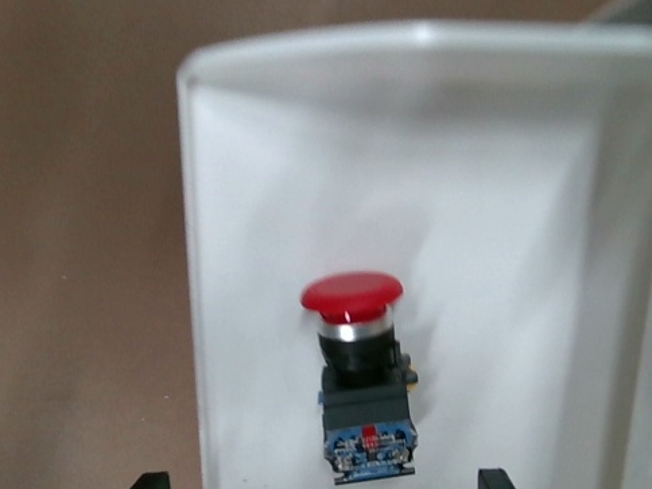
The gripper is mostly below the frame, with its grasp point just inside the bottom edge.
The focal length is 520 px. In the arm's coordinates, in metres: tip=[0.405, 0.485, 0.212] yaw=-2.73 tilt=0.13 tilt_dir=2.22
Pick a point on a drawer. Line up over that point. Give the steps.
Drawer: pixel (249, 235)
Going straight down, the gripper lands at: (329, 361)
Error right in the picture ≈ -0.040 m
Error up in the picture ≈ 0.060 m
Picture right, in the arm's axes = (cos(yaw), sin(yaw)) = (cos(-2.73), sin(-2.73)) = (-0.916, -0.400)
Picture up, in the arm's axes = (-sin(yaw), cos(yaw)) = (0.400, -0.916)
Move = error right × picture right + error up × picture up = -0.040 × (-0.916, -0.400) + 0.060 × (0.400, -0.916) = (0.061, -0.039) m
Goal = tip + move = (0.405, 0.485) + (0.061, -0.039) = (0.466, 0.446) m
Distance to move = √(0.061² + (-0.039)²) = 0.072 m
Lined up already (within 0.02 m)? 0.072 ≥ 0.02, so no
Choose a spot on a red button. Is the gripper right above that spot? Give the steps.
Red button: pixel (357, 369)
Going straight down, the gripper lands at: (329, 361)
Error right in the picture ≈ 0.014 m
Error up in the picture ≈ -0.004 m
Picture right, in the arm's axes = (cos(yaw), sin(yaw)) = (cos(-2.73), sin(-2.73)) = (-0.916, -0.400)
Picture up, in the arm's axes = (-sin(yaw), cos(yaw)) = (0.400, -0.916)
Move = error right × picture right + error up × picture up = 0.014 × (-0.916, -0.400) + (-0.004) × (0.400, -0.916) = (-0.014, -0.002) m
Goal = tip + move = (0.405, 0.485) + (-0.014, -0.002) = (0.391, 0.483) m
Distance to move = √((-0.014)² + (-0.002)²) = 0.014 m
Lined up (within 0.02 m)? 0.014 < 0.02, so yes
